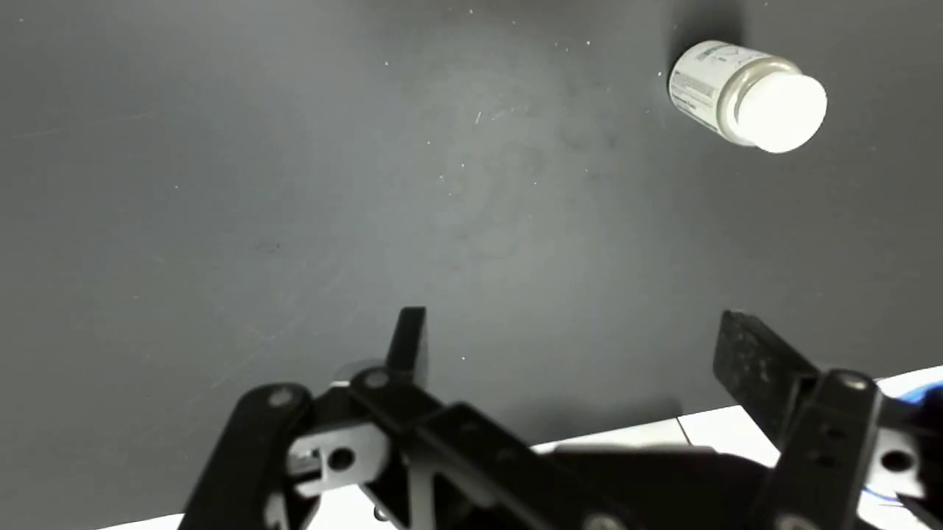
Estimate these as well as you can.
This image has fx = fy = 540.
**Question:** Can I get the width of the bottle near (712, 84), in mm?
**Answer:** About 50 millimeters

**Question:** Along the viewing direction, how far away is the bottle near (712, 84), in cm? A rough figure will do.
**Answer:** About 32 centimeters

